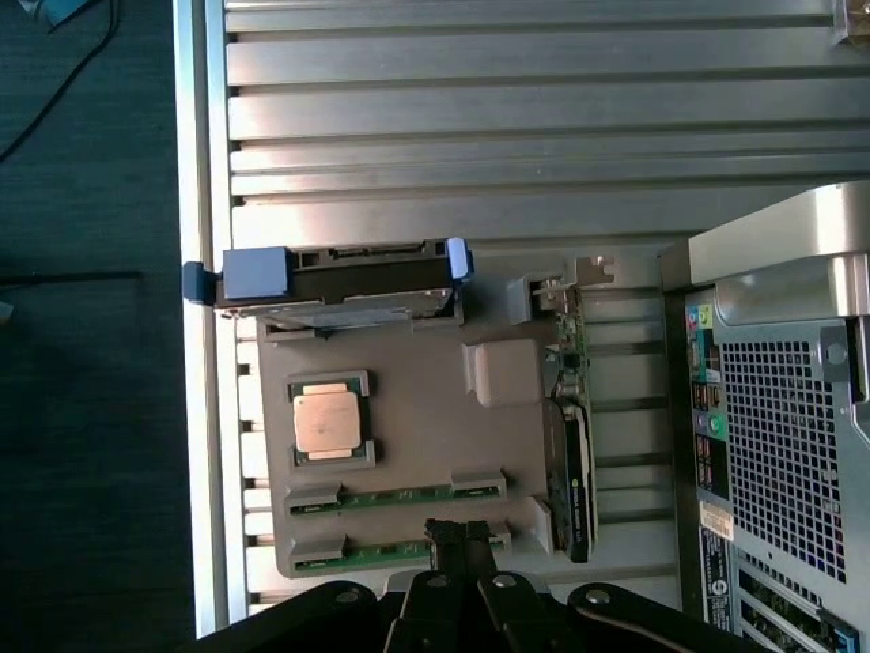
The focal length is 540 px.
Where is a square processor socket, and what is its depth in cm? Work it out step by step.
Position in the image: (328, 427)
Endpoints: (325, 384), (329, 458)
Apparent size = √((329 − 325)² + (458 − 384)²) = 74 px
Real size ≈ 5.0 cm
Distance from the camera = focal length × real size ÷ apparent size = 540 × 5.0 ÷ 74 = 36.5 cm
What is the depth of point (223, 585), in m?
0.374
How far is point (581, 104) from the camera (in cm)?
39.4
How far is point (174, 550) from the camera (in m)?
1.193
